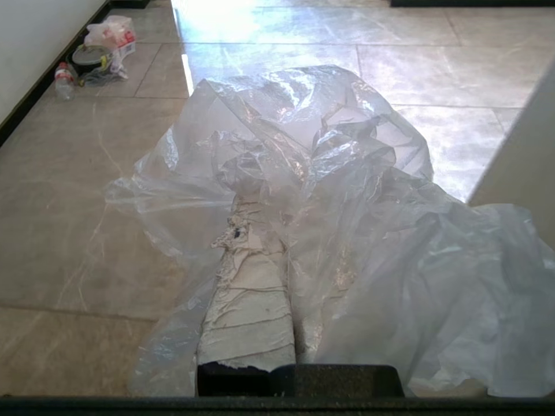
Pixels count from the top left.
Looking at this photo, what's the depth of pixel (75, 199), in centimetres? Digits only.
100.6
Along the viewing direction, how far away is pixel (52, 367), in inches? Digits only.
28.1
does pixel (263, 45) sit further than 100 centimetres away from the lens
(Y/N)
Y
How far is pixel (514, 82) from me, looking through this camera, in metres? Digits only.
1.397
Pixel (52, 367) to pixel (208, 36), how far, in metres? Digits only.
1.421
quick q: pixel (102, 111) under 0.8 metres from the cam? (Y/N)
N
